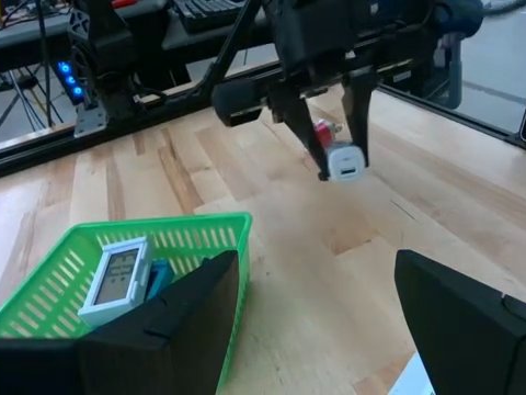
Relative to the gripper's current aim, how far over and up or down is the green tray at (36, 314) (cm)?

Left: 17.8 centimeters / down: 9.6 centimeters

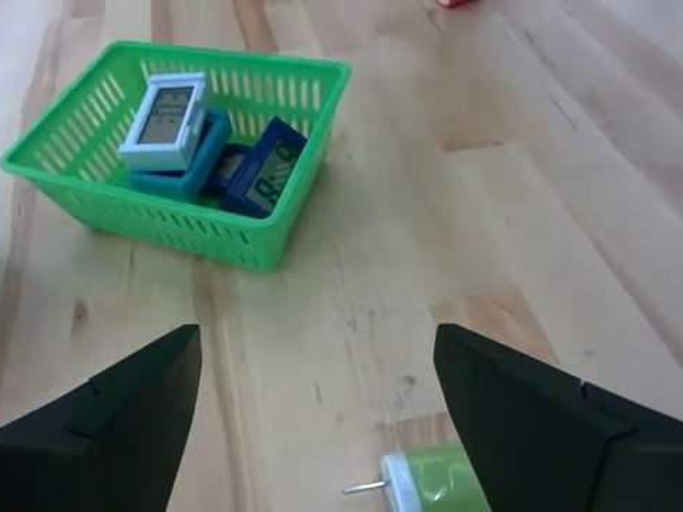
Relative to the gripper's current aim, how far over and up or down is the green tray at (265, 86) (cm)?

Left: 1.9 centimeters / up: 5.9 centimeters

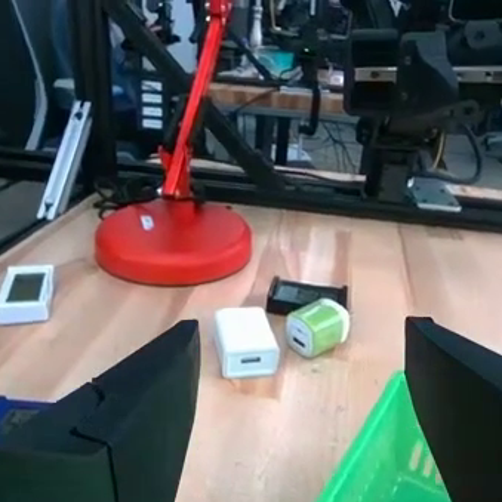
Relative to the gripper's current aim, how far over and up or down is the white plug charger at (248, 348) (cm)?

Left: 2.3 centimeters / down: 10.2 centimeters

